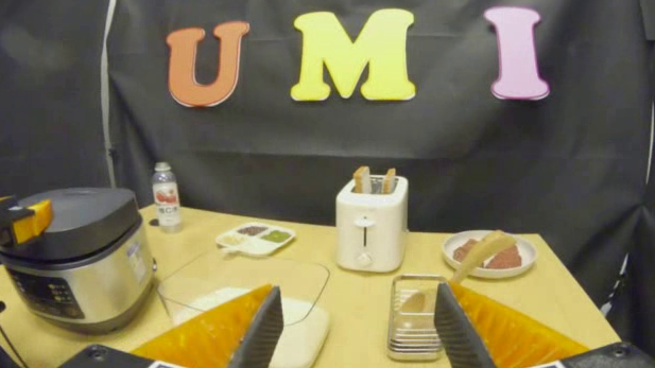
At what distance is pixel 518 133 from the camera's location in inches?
31.92

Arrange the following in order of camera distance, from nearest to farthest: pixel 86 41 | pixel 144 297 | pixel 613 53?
pixel 144 297, pixel 613 53, pixel 86 41

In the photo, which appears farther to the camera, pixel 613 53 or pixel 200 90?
pixel 200 90

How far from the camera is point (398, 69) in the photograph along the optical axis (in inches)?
34.97

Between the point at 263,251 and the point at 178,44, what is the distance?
0.861m

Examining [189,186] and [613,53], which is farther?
[189,186]

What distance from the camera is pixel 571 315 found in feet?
1.313

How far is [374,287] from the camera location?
582 mm

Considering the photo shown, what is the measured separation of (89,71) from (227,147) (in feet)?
2.174

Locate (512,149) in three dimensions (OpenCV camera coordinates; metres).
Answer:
(0.499, -0.101, 0.825)

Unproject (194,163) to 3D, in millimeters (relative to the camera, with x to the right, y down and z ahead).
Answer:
(-442, -69, 1076)

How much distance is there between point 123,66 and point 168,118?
12.55 inches

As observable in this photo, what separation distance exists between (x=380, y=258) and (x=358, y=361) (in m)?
0.268

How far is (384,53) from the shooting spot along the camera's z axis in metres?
0.892

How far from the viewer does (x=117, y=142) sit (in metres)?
1.118

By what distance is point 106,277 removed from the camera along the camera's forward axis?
0.378m

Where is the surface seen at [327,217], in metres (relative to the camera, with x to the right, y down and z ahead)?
(-0.001, 0.114, 1.008)

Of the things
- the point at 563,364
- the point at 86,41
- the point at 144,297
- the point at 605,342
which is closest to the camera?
the point at 563,364

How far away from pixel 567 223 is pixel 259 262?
847 millimetres

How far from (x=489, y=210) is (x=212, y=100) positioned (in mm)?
924

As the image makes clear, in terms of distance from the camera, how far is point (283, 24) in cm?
93.4

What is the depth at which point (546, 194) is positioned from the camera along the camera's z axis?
82.0cm

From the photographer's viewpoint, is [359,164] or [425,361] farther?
[359,164]
